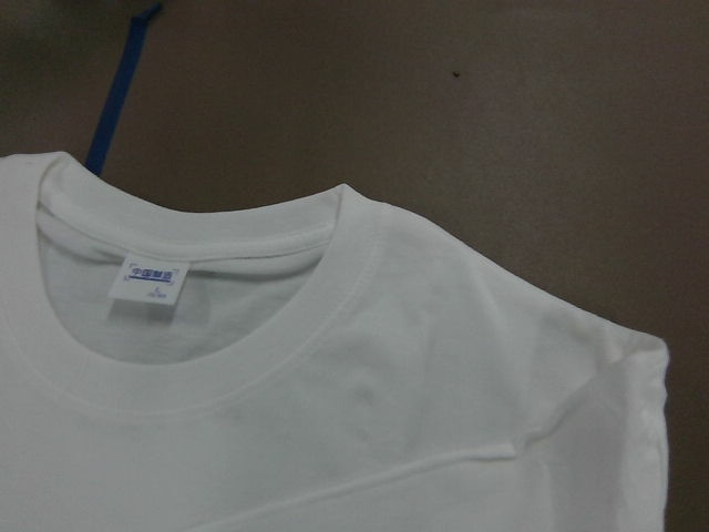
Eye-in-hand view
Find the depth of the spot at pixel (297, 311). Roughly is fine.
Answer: 240 millimeters
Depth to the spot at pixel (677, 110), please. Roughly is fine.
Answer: 280 millimeters
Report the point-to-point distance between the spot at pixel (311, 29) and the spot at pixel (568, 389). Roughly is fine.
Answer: 240 millimeters
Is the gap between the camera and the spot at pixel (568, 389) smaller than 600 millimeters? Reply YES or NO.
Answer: YES
